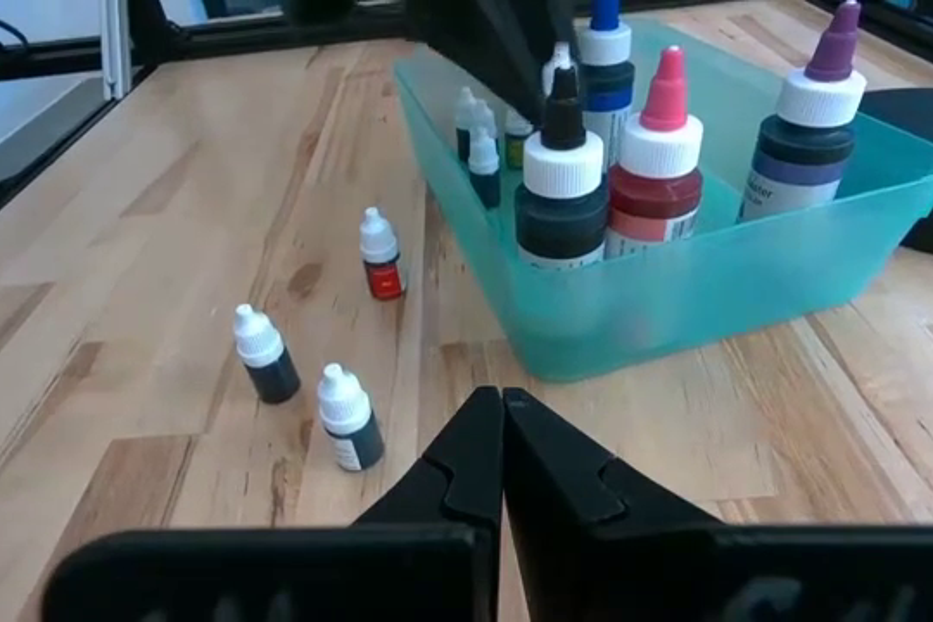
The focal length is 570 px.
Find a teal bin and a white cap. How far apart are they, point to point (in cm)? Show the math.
Teal bin: pixel (593, 318), depth ≈ 20.7 cm
White cap: pixel (344, 399), depth ≈ 19.6 cm
Gap in the image plane ≈ 9.3 cm
Depth gap = 20.7 - 19.6 = 1.1 cm
Straight-line distance = √(gap in the image plane² + depth gap²) = √(9.3² + 1.1²) = 9.4 cm
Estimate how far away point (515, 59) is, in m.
0.237
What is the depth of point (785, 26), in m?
0.536
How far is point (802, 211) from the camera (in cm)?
20.1
